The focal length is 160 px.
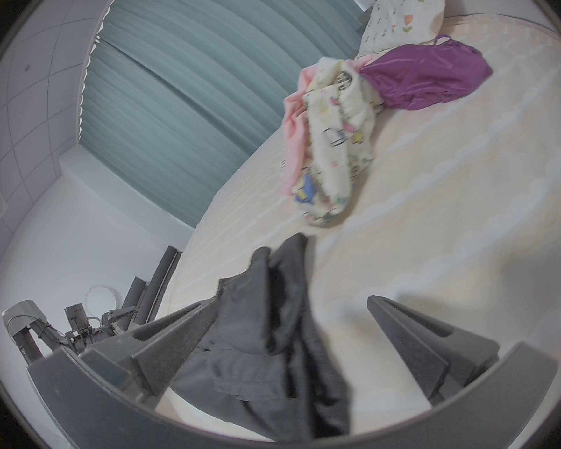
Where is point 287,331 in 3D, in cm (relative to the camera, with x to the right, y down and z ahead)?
(0.6, 9.7, 13.6)

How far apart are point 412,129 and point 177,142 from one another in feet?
6.810

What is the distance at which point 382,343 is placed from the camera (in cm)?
8.9

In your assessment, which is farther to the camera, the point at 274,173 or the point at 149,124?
the point at 149,124

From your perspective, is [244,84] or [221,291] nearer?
[221,291]

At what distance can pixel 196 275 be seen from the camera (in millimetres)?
535

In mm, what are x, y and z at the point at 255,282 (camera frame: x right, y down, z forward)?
(-31, 73, 202)

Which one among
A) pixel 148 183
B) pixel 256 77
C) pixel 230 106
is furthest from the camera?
pixel 148 183

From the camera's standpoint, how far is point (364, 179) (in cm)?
18.6

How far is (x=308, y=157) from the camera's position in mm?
247

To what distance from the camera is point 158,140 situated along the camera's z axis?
1521 mm

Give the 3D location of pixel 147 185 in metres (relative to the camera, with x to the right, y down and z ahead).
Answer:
(-1.948, -0.545, 1.996)

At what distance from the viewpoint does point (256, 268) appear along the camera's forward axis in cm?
21.3

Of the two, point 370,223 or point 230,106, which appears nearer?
point 370,223

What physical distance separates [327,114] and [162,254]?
2760 mm

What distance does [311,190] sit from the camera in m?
0.195

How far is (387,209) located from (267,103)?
1.531m

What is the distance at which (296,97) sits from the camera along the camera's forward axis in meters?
0.226

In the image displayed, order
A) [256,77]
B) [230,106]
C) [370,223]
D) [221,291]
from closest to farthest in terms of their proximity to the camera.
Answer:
[370,223]
[221,291]
[256,77]
[230,106]

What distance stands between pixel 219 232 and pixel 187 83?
1.542 m

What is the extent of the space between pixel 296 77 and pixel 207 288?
153.9cm

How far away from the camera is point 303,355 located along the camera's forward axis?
0.393 feet

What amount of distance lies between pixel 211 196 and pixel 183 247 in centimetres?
100.5
